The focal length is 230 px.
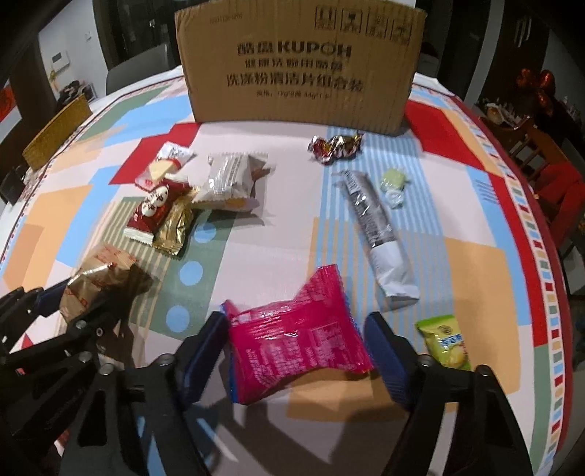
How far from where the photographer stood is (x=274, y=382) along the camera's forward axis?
0.093m

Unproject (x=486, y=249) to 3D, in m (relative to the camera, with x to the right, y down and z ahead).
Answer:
(0.165, -0.003, 0.144)

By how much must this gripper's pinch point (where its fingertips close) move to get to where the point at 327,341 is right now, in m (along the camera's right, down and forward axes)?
(0.013, 0.004, -0.032)

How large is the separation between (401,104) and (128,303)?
0.944ft

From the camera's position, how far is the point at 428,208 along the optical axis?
6.40 inches

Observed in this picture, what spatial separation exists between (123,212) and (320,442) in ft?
0.769

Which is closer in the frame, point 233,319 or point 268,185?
point 233,319

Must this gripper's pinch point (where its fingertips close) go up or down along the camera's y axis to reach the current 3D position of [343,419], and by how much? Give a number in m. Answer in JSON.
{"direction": "down", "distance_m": 0.053}

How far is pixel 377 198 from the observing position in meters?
0.145

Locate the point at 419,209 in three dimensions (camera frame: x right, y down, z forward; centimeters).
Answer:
(10.1, -3.5, 16.2)

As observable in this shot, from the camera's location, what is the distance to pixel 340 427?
0.092 metres

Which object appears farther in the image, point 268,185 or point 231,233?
point 268,185

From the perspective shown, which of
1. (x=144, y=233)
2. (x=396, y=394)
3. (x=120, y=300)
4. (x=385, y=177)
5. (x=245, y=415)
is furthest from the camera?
(x=385, y=177)

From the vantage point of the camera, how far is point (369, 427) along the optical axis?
91 mm

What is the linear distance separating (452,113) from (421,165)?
0.833ft

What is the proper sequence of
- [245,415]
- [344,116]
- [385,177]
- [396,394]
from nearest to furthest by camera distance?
[396,394] → [245,415] → [385,177] → [344,116]

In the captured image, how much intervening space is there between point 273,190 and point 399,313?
12.4 cm

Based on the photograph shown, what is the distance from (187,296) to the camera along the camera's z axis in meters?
0.128

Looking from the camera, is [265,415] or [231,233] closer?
[265,415]

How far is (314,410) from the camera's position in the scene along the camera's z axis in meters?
0.097

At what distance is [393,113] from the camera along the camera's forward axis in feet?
0.588

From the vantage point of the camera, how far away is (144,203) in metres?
0.143

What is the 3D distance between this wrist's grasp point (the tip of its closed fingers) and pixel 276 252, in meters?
0.041

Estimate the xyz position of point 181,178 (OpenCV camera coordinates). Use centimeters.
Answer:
(-9.5, -6.1, 16.3)

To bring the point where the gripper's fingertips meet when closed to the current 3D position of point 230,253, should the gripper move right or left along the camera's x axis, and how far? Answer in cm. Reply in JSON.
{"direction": "left", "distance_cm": 4.4}

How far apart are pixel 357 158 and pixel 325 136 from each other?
4.4 cm

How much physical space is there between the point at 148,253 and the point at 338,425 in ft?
0.550
